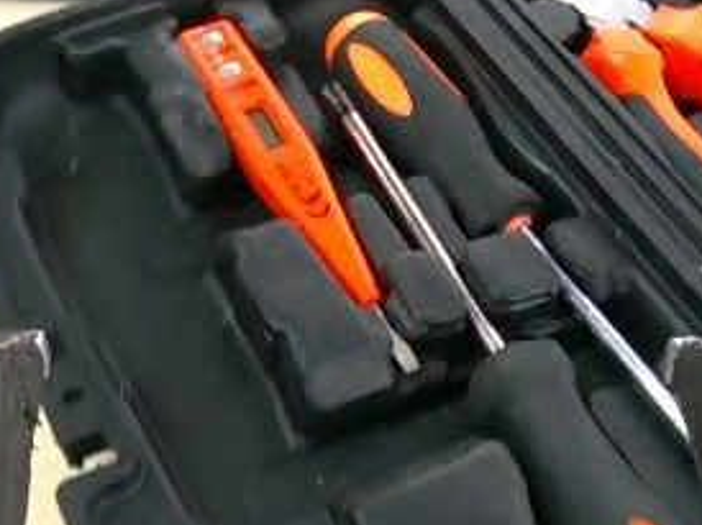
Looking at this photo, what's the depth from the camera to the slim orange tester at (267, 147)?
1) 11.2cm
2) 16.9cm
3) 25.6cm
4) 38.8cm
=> 3
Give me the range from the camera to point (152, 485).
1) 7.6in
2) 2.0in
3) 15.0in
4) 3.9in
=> 1
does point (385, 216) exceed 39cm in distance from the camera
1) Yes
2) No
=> 2
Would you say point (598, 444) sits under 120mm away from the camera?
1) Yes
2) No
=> 2
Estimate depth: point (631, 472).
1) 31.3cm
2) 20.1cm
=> 2
